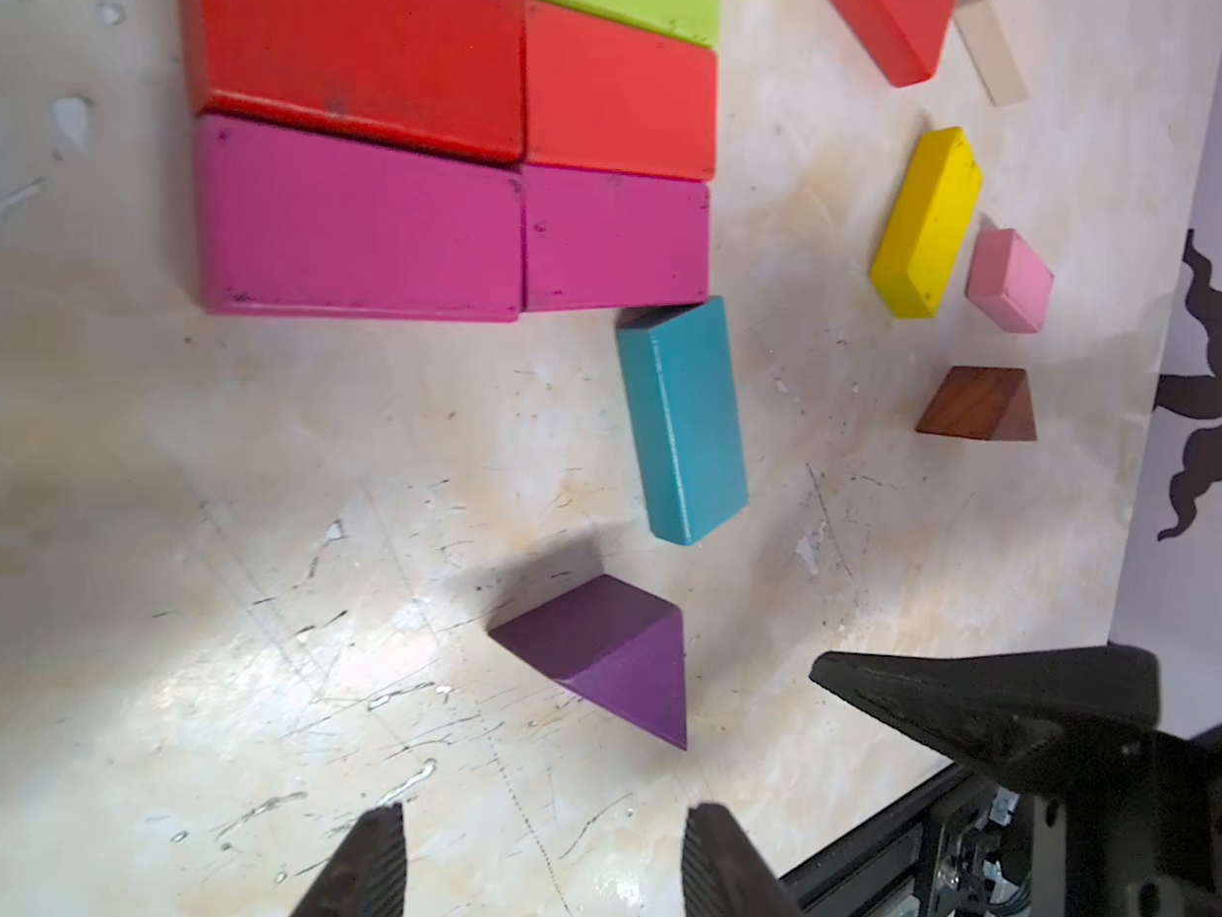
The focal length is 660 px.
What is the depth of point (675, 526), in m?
0.189
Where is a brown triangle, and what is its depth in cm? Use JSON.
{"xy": [978, 406], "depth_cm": 28.6}
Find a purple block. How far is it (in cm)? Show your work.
Position in the image: (336, 225)
Edge pixels: (198, 213), (521, 224)
Apparent span = sqrt((521 - 198)**2 + (224 - 213)**2) = 323 px
Actual span ~ 6.1 cm
Distance from the camera = focal length * actual span / apparent span = 660 * 6.1 / 323 = 12.5 cm
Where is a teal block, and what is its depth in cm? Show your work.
Position in the image: (677, 357)
Edge pixels: (668, 309), (706, 534)
Apparent span = sqrt((706 - 668)**2 + (534 - 309)**2) = 228 px
Actual span ~ 6.2 cm
Distance from the camera = focal length * actual span / apparent span = 660 * 6.2 / 228 = 17.9 cm
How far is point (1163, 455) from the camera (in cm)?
60.9
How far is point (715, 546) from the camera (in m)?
0.221
